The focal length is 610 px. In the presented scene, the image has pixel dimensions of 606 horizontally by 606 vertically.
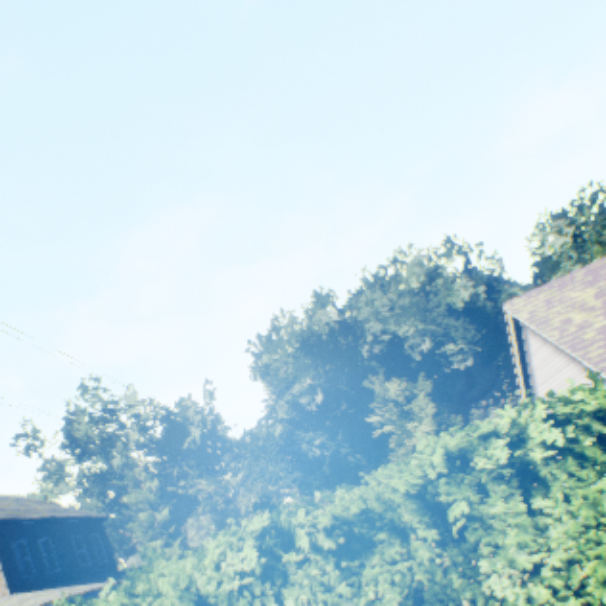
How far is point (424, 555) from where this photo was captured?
814 centimetres

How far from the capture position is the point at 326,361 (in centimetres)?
5762

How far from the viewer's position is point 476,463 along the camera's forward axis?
8.61m

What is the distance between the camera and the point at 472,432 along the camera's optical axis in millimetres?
8525

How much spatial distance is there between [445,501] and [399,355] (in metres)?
55.7

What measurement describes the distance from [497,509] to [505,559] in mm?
676

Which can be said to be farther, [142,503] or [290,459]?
[142,503]

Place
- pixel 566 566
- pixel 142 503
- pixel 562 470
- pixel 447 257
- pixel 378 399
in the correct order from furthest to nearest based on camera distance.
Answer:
pixel 447 257, pixel 142 503, pixel 378 399, pixel 562 470, pixel 566 566

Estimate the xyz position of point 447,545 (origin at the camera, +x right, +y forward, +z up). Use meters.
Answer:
(2.04, 8.42, -3.48)

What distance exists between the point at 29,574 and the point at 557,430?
2306 cm

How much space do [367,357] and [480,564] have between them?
5214 centimetres

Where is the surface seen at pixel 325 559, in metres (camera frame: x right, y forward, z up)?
(0.31, 8.18, -3.64)

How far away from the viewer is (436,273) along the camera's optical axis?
69.2 m

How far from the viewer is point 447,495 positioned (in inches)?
332

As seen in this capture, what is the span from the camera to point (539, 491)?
8374 millimetres

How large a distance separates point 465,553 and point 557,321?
15.6 m

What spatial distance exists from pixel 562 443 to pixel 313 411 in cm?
4796

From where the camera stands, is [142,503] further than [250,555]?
Yes

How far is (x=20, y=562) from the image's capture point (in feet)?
76.4

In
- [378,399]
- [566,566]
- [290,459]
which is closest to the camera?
[566,566]

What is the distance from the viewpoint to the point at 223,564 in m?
8.29

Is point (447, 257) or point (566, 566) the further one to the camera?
point (447, 257)

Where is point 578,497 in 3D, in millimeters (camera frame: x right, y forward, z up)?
(3601, 8128, -2636)
